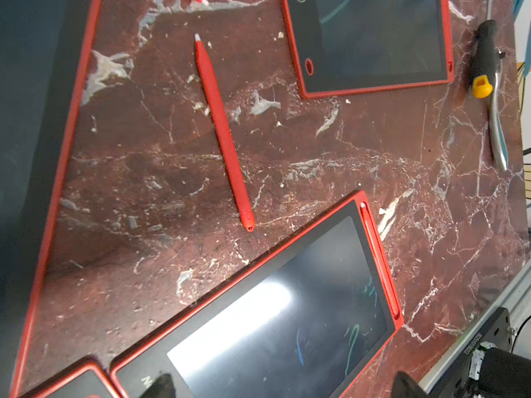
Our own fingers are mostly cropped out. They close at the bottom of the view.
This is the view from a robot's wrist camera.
Would you say the red stylus located at (202, 57) is left or right of the gripper? Reply in plain English.
From what I can see, left.
Is the writing tablet located at (369, 33) right of the gripper or left of it? Reply in plain English.
Pretty sure it's right.
how far left right up down to get on the screwdriver
Reply in plain English.
Approximately 0.245 metres right and 0.108 metres up.
How far past the fingertips, in the pointing direction, is the writing tablet located at (369, 33)? Reply in plain English.
The writing tablet located at (369, 33): 0.227 metres.
How far does the hand need to go straight ahead to be even with the red stylus located at (202, 57)? Reply in plain English.
About 0.134 metres.
